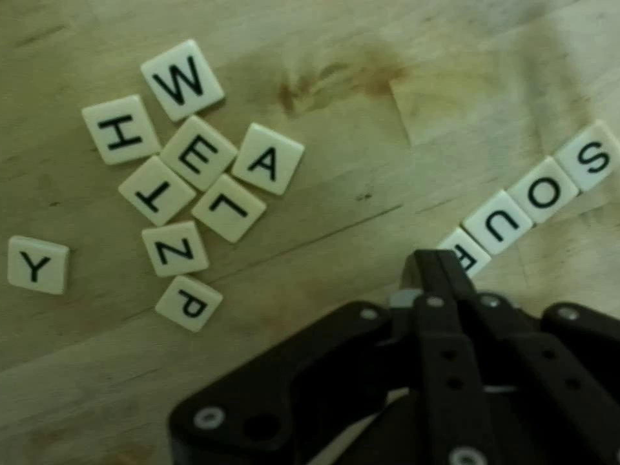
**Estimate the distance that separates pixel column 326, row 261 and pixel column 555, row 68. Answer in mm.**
around 100 mm

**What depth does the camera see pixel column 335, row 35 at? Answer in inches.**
around 5.7 in

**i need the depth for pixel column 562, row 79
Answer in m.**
around 0.147 m

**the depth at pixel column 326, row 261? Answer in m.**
around 0.175 m

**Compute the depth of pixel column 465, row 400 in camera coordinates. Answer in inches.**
around 3.2 in

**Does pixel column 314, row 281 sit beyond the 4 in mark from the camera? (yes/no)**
yes

